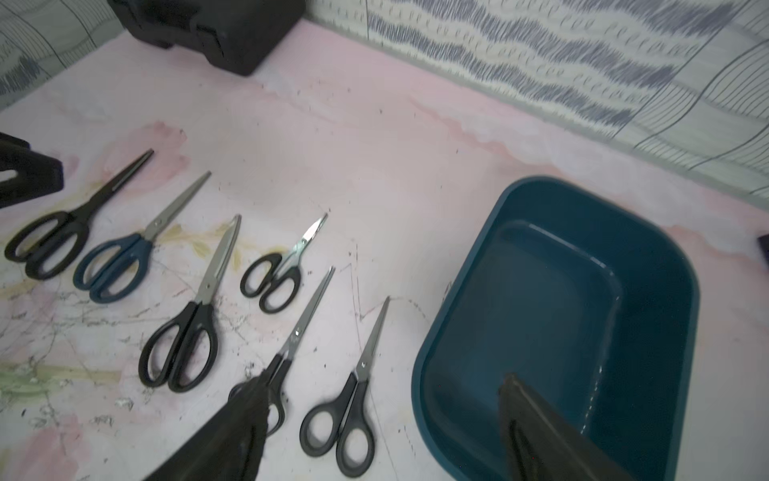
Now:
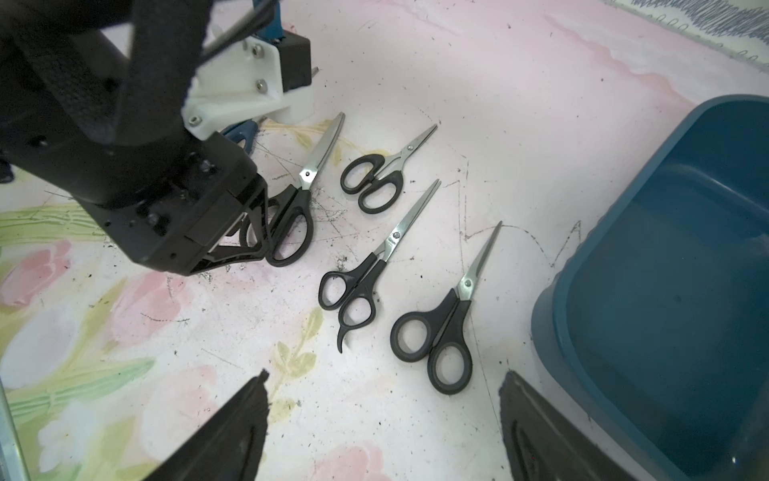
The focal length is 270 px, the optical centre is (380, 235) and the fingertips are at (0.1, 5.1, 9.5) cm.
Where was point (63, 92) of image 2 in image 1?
out of view
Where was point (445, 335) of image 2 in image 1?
[349, 419]
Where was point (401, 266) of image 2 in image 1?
[306, 360]
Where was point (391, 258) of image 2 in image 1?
[295, 355]
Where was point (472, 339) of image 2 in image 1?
[374, 416]
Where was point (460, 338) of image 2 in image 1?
[362, 419]
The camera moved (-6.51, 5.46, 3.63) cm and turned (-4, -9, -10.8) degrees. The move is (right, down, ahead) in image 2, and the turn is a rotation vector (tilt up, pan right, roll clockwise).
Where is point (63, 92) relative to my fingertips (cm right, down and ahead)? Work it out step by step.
Match in image 1: out of view, so can't triangulate
Estimated depth ≈ 8.6 cm
Right of the camera ≈ -10.2 cm
Down from the camera ≈ -4.2 cm
Offset = (right, down, depth) - fingertips = (-10.2, -4.2, 8.6) - (0.1, 5.1, 9.5) = (-10.3, -9.3, -0.9) cm
Between the fingers? no
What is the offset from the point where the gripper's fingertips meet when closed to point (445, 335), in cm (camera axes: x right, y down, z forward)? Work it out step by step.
Match in image 1: (349, 419)
Lens distortion: small
Corrected for the turn = (349, 419) rotated by (4, 9, 10.8) degrees = (361, 386)
Shift in x = 361 - 445 = -84 px
Pixels from centre = 361 - 380 = -19 px
Depth = (focal length · move right - pixels from centre · move ahead) / shift = (270 · (-6.51) - (-19) · 3.63) / (-84) = (-1757.7 - (-68.97)) / (-84) = -1688.73 / (-84) = 20.1 cm
Right of the camera ≈ 4.9 cm
Down from the camera ≈ 7.0 cm
Offset = (right, down, depth) - fingertips = (4.9, 7.0, 20.1) - (0.1, 5.1, 9.5) = (4.8, 1.9, 10.6) cm
Between the fingers? no
